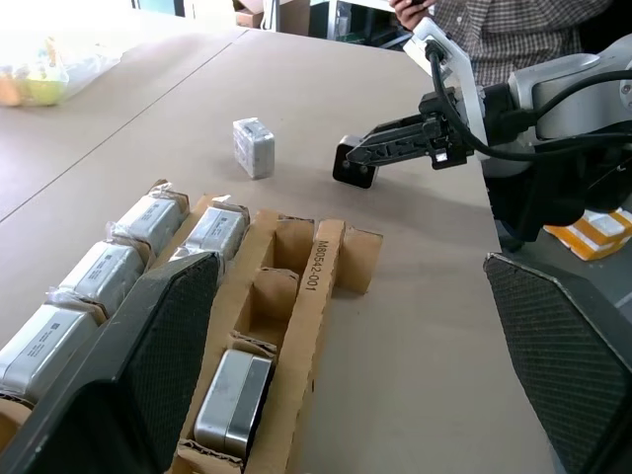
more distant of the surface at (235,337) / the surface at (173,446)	surface at (235,337)
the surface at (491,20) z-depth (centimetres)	76.4
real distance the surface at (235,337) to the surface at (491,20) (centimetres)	84.8
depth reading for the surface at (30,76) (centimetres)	39.0
